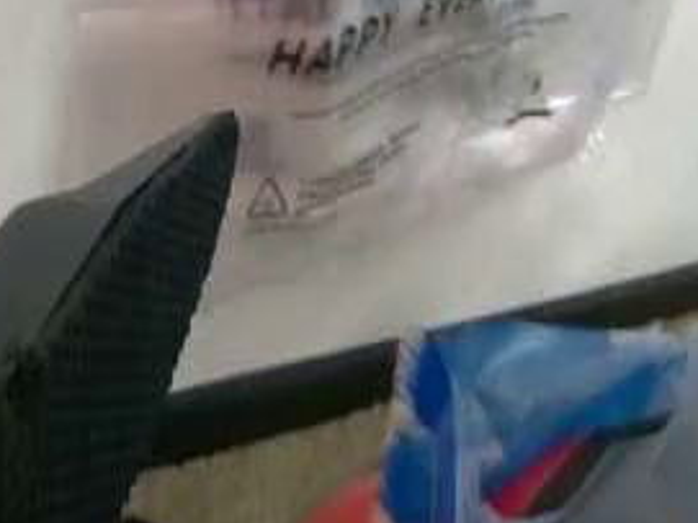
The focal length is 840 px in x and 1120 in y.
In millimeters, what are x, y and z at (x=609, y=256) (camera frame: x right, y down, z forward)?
(217, -2, 674)

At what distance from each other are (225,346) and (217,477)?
0.078 meters

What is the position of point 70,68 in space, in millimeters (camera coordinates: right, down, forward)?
(-103, -56, 333)

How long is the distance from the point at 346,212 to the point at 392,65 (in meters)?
0.064

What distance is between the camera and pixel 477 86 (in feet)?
1.533

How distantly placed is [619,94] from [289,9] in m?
0.278

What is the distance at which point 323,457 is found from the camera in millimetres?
624

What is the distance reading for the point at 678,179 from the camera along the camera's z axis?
65.4 centimetres

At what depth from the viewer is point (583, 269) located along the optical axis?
0.669m

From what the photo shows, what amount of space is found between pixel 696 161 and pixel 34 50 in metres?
0.495

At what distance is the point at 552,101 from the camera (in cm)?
50.7

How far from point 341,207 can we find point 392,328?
0.189 m

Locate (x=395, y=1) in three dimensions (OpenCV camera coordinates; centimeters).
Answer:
(2.2, -9.1, 38.6)

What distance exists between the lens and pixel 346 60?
38.0 cm

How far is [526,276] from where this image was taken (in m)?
0.641

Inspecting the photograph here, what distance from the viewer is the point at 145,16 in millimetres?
330

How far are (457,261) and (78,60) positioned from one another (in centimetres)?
32.0

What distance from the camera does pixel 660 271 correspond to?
72.9cm
